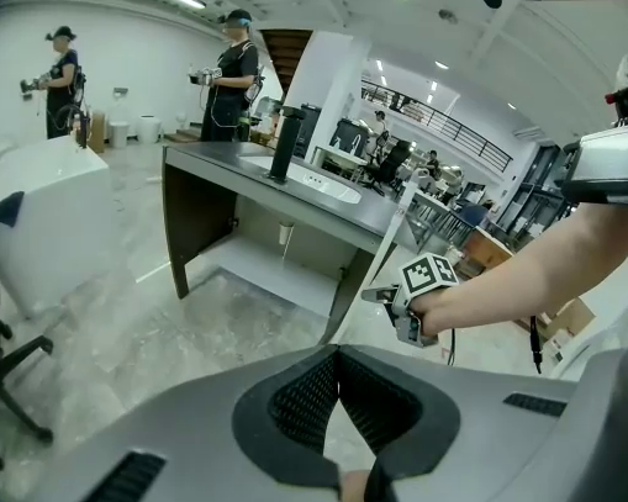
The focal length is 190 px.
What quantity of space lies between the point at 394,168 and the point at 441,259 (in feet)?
10.788

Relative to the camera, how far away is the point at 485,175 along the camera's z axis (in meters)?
4.340

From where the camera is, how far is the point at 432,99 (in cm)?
385.0

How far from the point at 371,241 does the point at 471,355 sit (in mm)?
1553

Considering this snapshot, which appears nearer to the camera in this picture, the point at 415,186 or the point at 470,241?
the point at 415,186

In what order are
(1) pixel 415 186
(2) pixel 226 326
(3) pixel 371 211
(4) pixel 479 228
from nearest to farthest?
(1) pixel 415 186 < (3) pixel 371 211 < (2) pixel 226 326 < (4) pixel 479 228

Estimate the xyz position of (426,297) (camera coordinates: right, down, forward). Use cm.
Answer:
(18.7, 7.9, 27.4)

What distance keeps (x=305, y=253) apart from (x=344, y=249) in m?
0.228

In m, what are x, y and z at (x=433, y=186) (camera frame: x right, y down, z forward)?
(1.935, -1.075, 2.613)

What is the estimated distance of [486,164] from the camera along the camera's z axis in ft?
13.561

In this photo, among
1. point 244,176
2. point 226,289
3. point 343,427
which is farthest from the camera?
point 226,289

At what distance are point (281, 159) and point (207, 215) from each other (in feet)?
1.964

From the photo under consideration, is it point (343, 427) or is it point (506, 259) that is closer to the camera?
point (343, 427)

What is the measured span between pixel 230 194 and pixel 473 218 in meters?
3.538

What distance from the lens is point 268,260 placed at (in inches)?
40.34

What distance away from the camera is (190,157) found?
47.9 centimetres

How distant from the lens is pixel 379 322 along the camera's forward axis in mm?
1169

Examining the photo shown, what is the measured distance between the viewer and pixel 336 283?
105.6 cm

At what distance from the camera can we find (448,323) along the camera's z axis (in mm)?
239

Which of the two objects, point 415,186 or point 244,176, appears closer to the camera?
point 415,186

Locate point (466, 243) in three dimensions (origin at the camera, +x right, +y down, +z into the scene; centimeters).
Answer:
(229.3, -12.7, 228.2)

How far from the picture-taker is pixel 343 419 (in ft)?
2.052

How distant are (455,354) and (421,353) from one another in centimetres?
37.0
